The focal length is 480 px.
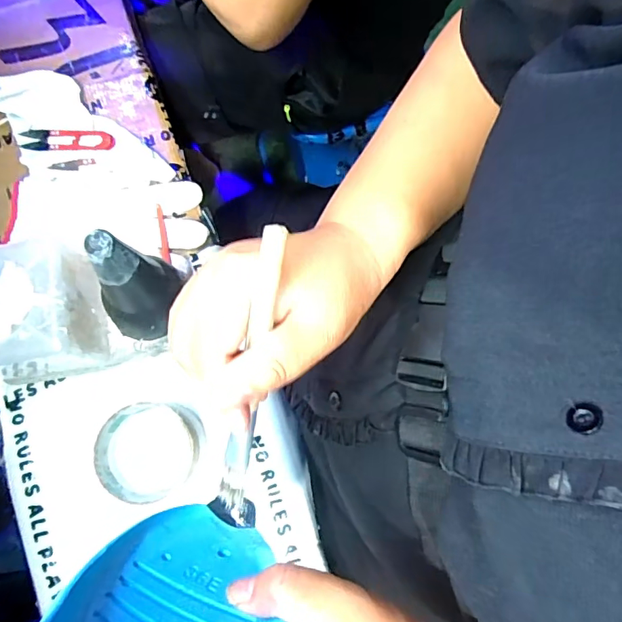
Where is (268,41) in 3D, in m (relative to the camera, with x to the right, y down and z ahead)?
(-0.039, -0.248, 0.444)

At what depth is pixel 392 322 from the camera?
11.87 inches

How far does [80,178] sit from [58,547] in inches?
13.91

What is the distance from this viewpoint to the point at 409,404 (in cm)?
28.3

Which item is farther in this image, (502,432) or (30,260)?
(30,260)

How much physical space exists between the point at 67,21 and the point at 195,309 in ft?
1.674

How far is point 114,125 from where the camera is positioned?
506mm

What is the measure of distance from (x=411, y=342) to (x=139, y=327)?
233 mm

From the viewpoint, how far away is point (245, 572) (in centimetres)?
24.3

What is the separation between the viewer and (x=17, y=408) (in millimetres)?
455

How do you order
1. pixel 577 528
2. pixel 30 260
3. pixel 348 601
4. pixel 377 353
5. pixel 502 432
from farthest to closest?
pixel 30 260 → pixel 377 353 → pixel 348 601 → pixel 502 432 → pixel 577 528

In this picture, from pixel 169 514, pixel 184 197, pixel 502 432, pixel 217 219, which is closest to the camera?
pixel 502 432

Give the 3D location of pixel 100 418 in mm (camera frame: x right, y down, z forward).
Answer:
(-201, 102, 457)

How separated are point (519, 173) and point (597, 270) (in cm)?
5.6

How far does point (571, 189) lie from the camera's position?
0.186 metres

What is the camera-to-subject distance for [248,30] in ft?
1.420

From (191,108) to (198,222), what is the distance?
0.273m

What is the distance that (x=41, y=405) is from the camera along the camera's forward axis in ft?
1.491

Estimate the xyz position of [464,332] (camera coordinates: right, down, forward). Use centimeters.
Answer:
(6.9, 0.9, 21.6)

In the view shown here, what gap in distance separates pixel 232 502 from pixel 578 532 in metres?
0.169

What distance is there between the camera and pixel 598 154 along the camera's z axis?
0.176 metres

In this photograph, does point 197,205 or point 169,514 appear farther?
point 197,205

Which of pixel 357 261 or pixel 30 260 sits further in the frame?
pixel 30 260
